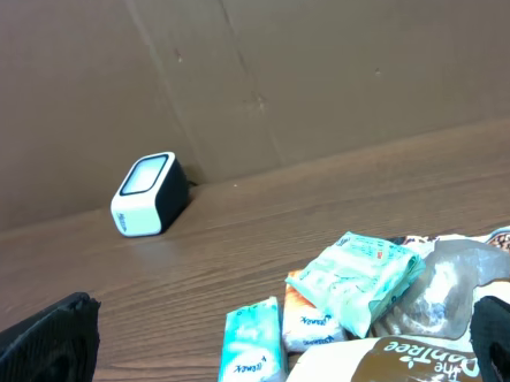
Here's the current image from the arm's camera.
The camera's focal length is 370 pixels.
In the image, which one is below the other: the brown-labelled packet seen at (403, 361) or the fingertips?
the brown-labelled packet seen at (403, 361)
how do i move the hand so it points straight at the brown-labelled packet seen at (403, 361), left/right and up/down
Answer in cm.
right: 5.8 centimeters; down: 10.1 centimeters
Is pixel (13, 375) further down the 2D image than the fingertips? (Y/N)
Y
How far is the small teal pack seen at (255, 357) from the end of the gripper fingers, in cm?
21.8 centimeters
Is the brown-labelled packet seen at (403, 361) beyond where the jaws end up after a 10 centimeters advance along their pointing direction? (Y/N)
N
